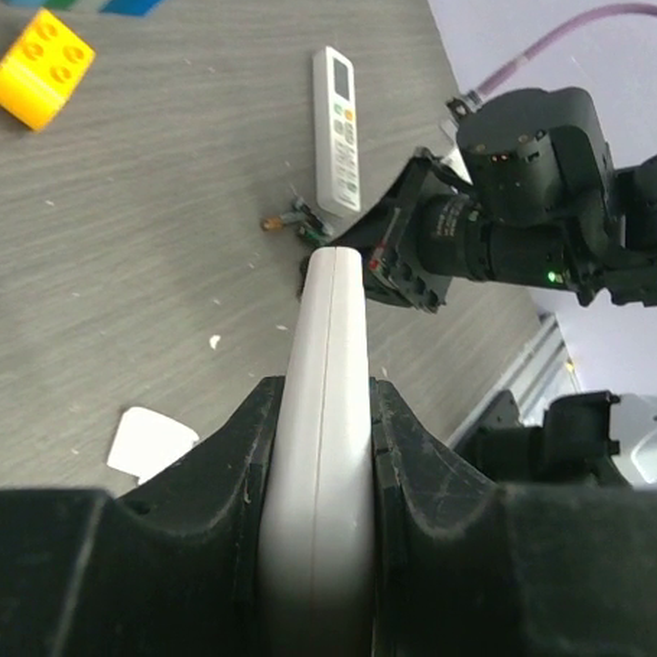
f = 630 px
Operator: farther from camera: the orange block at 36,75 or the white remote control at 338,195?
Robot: The white remote control is further.
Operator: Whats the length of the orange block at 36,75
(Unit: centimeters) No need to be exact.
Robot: I'd say 6 cm.
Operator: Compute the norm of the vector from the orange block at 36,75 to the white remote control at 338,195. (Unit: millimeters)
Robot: My estimate is 258 mm.
